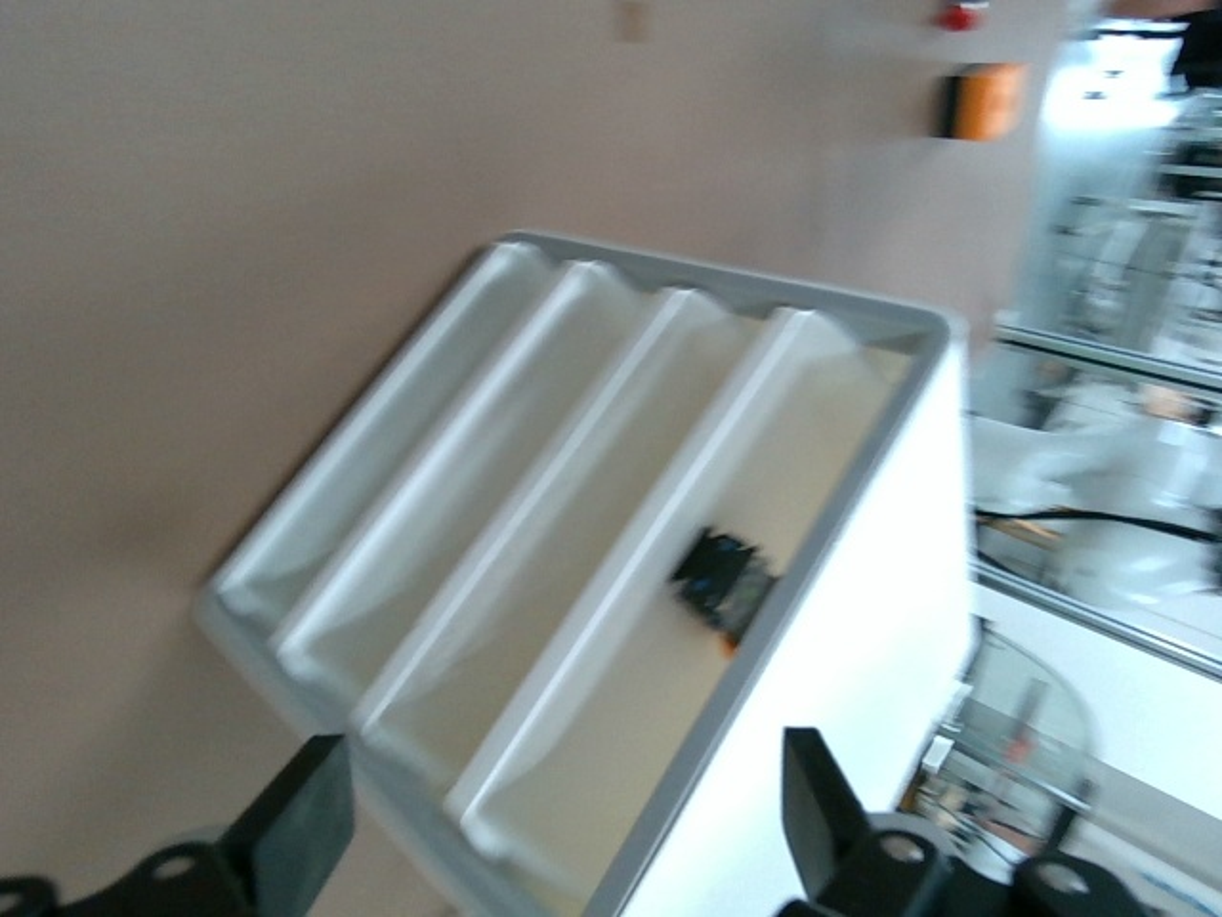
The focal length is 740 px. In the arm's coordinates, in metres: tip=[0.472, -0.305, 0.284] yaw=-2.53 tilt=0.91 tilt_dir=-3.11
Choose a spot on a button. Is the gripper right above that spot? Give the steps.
Button: pixel (720, 581)
Where the gripper would land: (126, 395)
Gap right in the picture ≈ 0.145 m
Gap up in the picture ≈ -0.074 m
Picture right, in the arm's axes = (cos(yaw), sin(yaw)) = (cos(-2.53), sin(-2.53)) = (-0.819, -0.574)
Picture up, in the arm's axes = (-sin(yaw), cos(yaw)) = (0.574, -0.819)
Move = gap right × picture right + gap up × picture up = 0.145 × (-0.819, -0.574) + (-0.074) × (0.574, -0.819) = (-0.161, -0.023) m
Target = tip + move = (0.472, -0.305) + (-0.161, -0.023) = (0.311, -0.328) m
Length of the move = √((-0.161)² + (-0.023)²) = 0.163 m
Lined up (within 0.02 m)? 0.163 ≥ 0.02, so no
